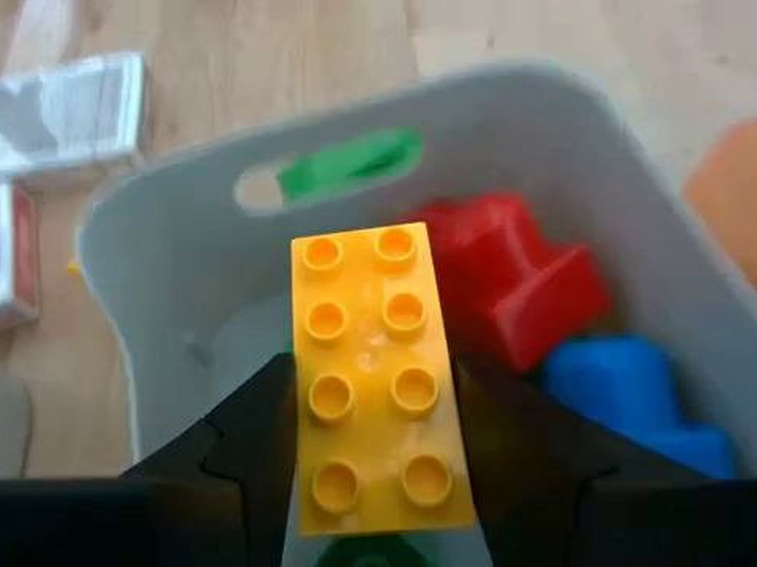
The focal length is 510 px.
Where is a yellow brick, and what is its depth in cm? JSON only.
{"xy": [380, 463], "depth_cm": 9.2}
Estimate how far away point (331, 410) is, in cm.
9.6
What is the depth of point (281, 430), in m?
0.08
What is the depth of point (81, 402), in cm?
19.5
